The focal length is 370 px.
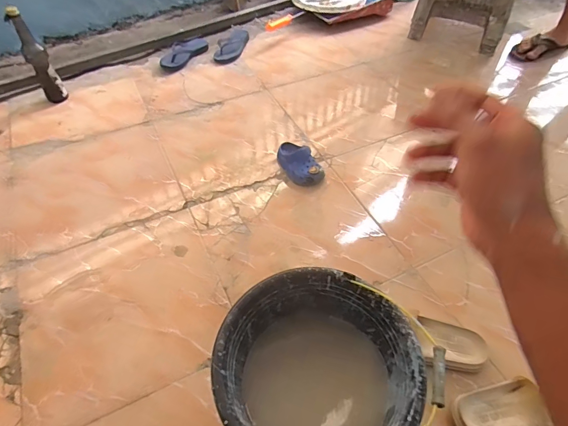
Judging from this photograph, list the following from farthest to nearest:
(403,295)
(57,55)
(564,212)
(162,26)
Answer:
(162,26) > (57,55) > (564,212) > (403,295)

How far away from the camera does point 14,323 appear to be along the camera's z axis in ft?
2.525

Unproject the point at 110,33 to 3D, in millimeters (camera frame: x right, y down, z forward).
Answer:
(-722, -748, 1560)

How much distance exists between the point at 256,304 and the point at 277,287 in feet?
0.144

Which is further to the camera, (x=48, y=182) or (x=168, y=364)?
(x=48, y=182)

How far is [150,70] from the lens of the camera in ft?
4.522

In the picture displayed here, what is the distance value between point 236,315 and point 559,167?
108.9 cm

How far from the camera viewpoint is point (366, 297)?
24.13 inches

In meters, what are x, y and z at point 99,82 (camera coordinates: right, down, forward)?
(-0.652, -0.460, 1.325)

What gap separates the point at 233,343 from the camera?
0.576 metres

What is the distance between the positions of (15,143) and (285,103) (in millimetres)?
835

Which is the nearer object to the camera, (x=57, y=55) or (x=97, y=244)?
(x=97, y=244)

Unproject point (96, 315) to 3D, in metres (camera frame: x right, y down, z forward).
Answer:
(-0.389, 0.214, 0.774)

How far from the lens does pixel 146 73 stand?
4.507 ft

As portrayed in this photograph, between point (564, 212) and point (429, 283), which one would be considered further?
point (564, 212)

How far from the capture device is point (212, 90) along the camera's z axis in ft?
4.246

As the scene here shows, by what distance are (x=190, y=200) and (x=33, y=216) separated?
1.291 ft

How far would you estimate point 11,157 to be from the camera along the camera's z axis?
1.090m

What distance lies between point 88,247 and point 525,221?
0.889 meters

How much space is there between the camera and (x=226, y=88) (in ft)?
4.283

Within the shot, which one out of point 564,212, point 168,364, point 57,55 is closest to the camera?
point 168,364

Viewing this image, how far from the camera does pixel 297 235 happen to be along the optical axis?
0.901 m

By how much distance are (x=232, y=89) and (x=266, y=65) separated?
20.5cm
